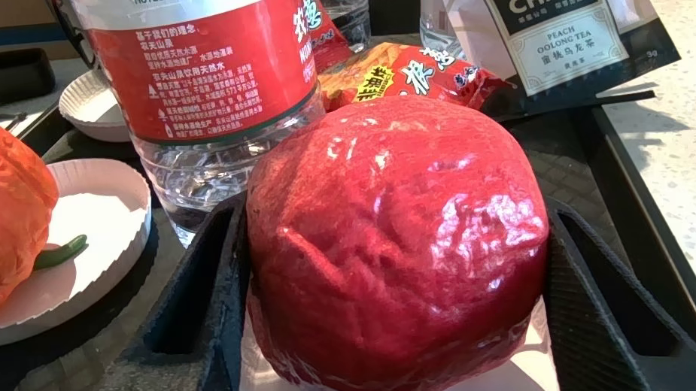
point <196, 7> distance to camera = 14 cm
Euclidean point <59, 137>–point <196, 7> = 24 cm
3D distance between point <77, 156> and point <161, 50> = 19 cm
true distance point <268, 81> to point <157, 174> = 5 cm
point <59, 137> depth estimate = 32 cm
